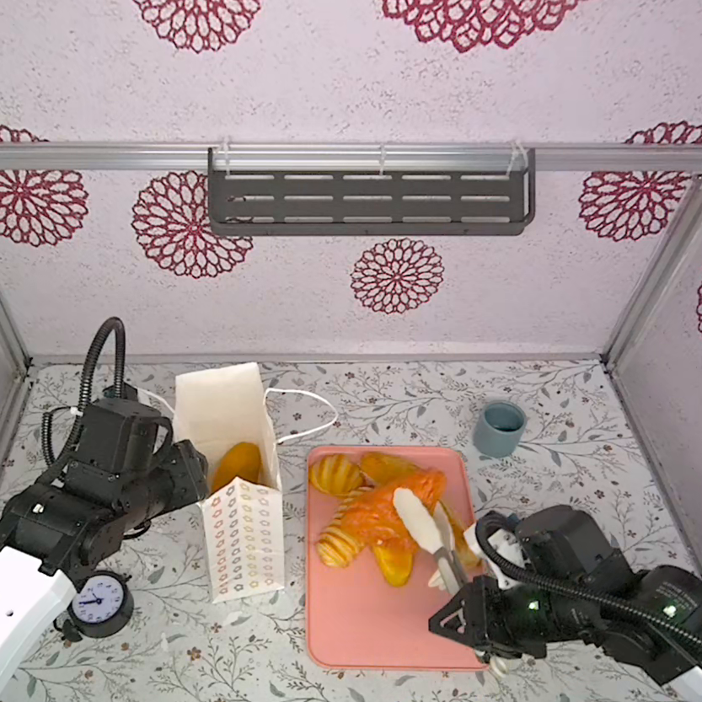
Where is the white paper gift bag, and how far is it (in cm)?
(243, 523), 80.1 cm
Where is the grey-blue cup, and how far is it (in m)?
(499, 430), 1.049 m
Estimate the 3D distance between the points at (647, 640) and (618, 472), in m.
0.660
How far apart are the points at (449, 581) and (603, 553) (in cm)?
20.2
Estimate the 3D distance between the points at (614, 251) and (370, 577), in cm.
72.4
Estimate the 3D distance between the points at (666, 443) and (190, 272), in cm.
92.2
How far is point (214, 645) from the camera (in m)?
0.880
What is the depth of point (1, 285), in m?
1.143
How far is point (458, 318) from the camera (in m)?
1.223
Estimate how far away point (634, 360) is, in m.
1.246
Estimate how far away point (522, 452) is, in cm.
110.2
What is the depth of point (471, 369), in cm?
123.3
